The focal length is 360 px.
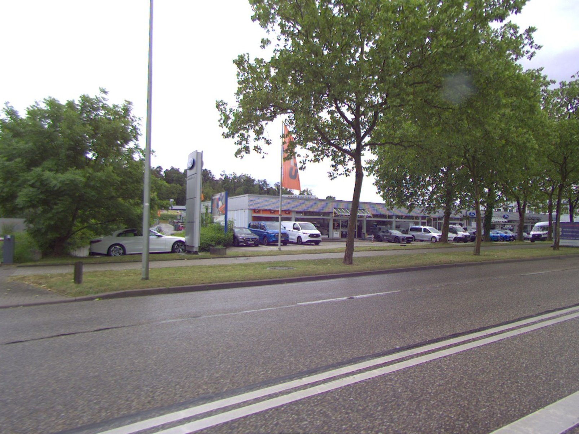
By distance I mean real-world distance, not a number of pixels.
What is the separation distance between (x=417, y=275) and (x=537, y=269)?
4905 millimetres

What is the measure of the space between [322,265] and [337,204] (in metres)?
27.3

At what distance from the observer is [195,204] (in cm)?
1655

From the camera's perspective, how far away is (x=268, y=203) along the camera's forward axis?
1385 inches

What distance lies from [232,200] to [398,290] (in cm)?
2952

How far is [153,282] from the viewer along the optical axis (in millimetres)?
9225

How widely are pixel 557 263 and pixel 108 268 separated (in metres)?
17.4

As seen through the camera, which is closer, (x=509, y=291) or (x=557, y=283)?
(x=509, y=291)

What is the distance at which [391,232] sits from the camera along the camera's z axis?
3794 centimetres

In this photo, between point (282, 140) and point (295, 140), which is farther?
point (282, 140)

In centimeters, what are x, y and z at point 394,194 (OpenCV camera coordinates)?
(864, -178, 2895)

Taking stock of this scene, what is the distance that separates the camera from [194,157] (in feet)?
54.0

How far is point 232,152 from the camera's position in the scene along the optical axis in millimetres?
17075

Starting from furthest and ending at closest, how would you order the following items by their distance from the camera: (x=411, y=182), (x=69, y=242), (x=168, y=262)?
(x=411, y=182) → (x=69, y=242) → (x=168, y=262)

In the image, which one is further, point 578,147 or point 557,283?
point 578,147

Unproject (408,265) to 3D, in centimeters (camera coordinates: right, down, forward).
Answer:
(471, 183, 1397)

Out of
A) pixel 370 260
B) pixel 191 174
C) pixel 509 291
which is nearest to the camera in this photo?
pixel 509 291

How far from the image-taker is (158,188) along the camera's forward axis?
16606 millimetres

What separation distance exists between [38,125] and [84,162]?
2364 millimetres

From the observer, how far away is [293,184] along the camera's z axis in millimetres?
20211

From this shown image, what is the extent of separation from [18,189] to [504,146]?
65.0 ft

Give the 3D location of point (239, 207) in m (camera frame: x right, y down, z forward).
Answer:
(-5.02, -0.92, 35.59)

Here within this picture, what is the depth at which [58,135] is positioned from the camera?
1375cm
